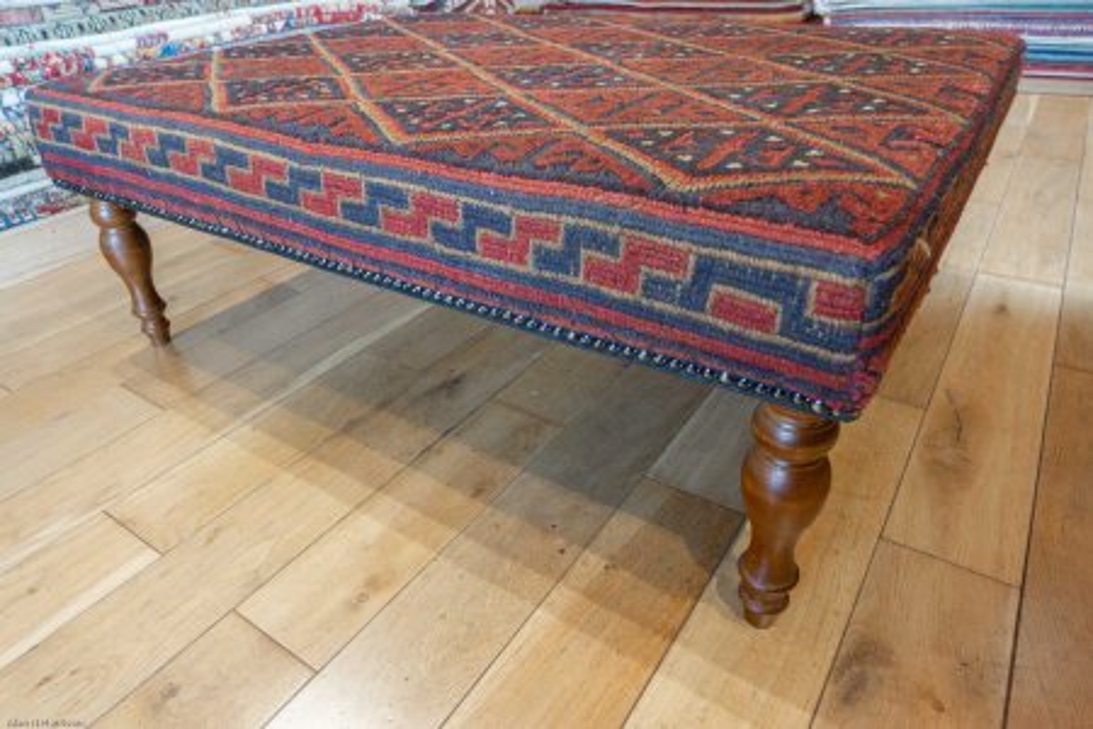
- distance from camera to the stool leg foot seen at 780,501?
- That's 90 centimetres.
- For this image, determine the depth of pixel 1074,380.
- Close to 134 centimetres.
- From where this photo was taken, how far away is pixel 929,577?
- Roughly 104 centimetres.
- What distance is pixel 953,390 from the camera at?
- Roughly 133 centimetres from the viewpoint.
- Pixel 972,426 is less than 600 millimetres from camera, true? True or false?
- False
